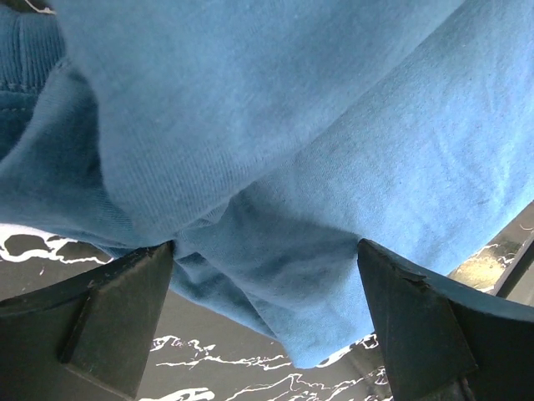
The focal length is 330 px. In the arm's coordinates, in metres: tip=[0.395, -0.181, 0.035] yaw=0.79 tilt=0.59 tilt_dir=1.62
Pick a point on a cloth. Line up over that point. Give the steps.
Cloth: at (260, 134)
Going straight down, the gripper lands at: (264, 245)
Gap right in the picture ≈ -0.024 m
Gap up in the picture ≈ 0.065 m
Picture right, in the arm's axes = (cos(yaw), sin(yaw)) = (cos(0.79), sin(0.79)) = (0.704, 0.710)
Picture up, in the arm's axes = (-sin(yaw), cos(yaw)) = (-0.710, 0.704)
Move = gap right · picture right + gap up · picture up = -0.024 · (0.704, 0.710) + 0.065 · (-0.710, 0.704) = (-0.063, 0.029) m
New position = tip + move = (0.395, -0.181) + (-0.063, 0.029) = (0.332, -0.152) m
Length of the move = √((-0.063)² + 0.029²) = 0.069 m
Lined up to begin with (within 0.02 m)? 0.069 ≥ 0.02, so no
